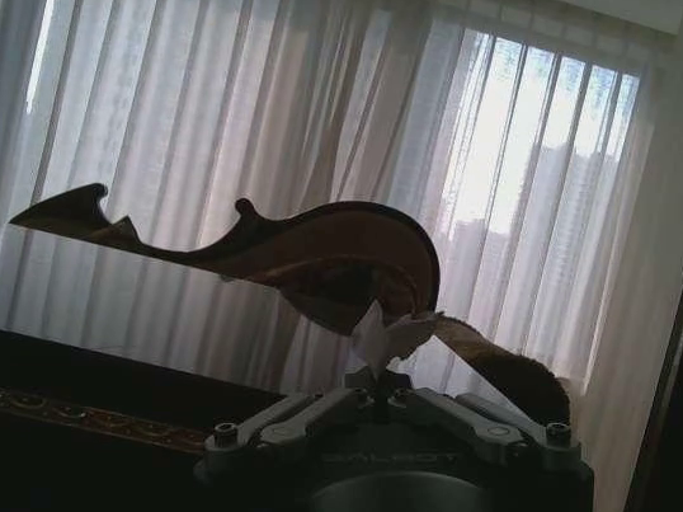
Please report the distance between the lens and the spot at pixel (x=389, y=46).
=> 2.57 m
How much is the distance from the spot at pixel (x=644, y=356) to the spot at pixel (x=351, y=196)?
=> 1.46 m
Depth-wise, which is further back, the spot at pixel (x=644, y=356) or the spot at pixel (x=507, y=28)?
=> the spot at pixel (x=507, y=28)
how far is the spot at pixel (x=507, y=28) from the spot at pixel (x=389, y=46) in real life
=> 0.64 m
